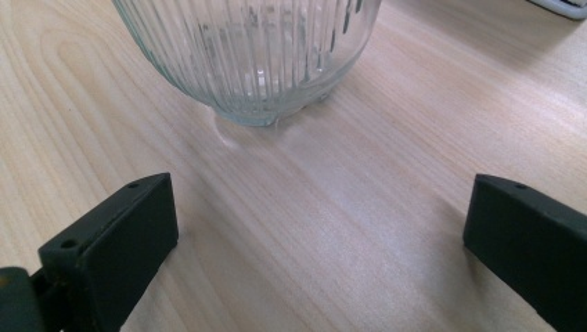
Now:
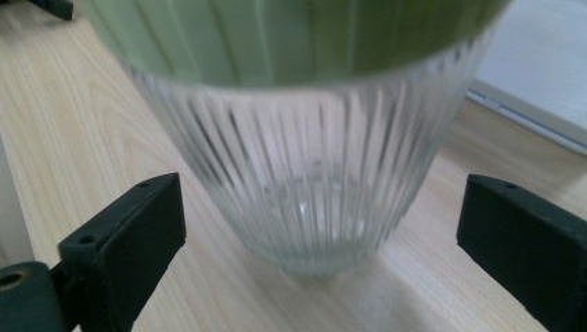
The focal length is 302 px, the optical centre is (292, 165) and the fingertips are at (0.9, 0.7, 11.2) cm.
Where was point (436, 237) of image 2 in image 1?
[403, 94]
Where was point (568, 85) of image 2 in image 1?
out of view
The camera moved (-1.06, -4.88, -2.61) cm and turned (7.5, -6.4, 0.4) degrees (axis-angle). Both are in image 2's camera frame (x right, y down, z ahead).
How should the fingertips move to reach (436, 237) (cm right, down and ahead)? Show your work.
In image 1: (403, 94)
Lens distortion: small
Without the rotation = (403, 94) rotated by (-7.5, 6.4, -0.4) degrees = (440, 131)
Disparity in y = 131 - 237 = -106 px
Pixels from centre = 131 - 165 = -34 px
Depth = (focal length * move down - pixels from centre * move ahead) / disparity = (302 * (-4.88) - (-34) * (-2.61)) / (-106) = (-1473.76 - 88.74) / (-106) = -1562.5 / (-106) = 14.7 cm
Right of the camera = (x - centre x) * depth / focal length = (436 - 292) * 14.7 / 302 = 7.0 cm
Down from the camera = (y - centre y) * depth / focal length = (237 - 165) * 14.7 / 302 = 3.5 cm
Offset = (right, down, depth) - fingertips = (7.0, 3.5, 14.7) - (0.9, 0.7, 11.2) = (6.1, 2.8, 3.5) cm
Would the fingertips close on that exact spot? no
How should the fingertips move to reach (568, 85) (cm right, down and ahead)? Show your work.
In image 1: out of view, so can't triangulate
Estimated depth ~ 17.3 cm
Right of the camera = (x - centre x) * depth / focal length = (568 - 292) * 17.3 / 302 = 15.8 cm
Down from the camera = (y - centre y) * depth / focal length = (85 - 165) * 17.3 / 302 = -4.6 cm
Offset = (right, down, depth) - fingertips = (15.8, -4.6, 17.3) - (0.9, 0.7, 11.2) = (14.9, -5.3, 6.1) cm
Would the fingertips close on that exact spot? no
